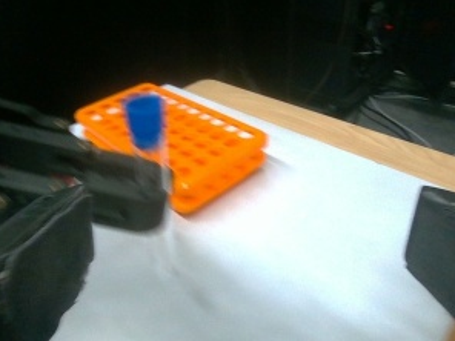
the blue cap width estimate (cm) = 1.3
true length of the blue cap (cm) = 2.1
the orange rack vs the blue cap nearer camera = blue cap
